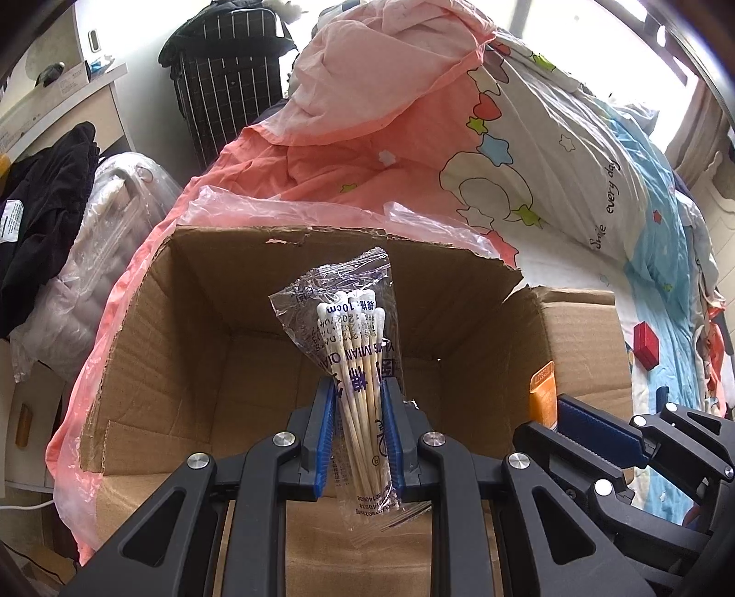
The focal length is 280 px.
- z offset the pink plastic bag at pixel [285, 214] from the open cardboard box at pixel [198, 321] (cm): 10.2
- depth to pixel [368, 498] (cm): 11.2
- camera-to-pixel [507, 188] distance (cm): 42.7
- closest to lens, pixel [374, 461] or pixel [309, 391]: pixel [374, 461]
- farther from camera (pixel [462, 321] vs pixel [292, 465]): pixel [462, 321]
